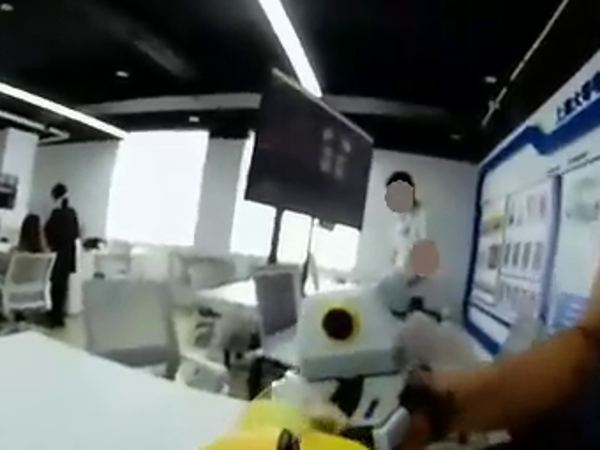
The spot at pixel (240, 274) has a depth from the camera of 406.8 cm.
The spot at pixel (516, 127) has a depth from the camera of 301.7 cm.
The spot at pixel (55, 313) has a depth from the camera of 289.8 cm.
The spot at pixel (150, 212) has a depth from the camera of 499.3 cm.
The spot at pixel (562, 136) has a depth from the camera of 201.0 cm.
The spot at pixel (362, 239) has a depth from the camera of 425.9 cm.
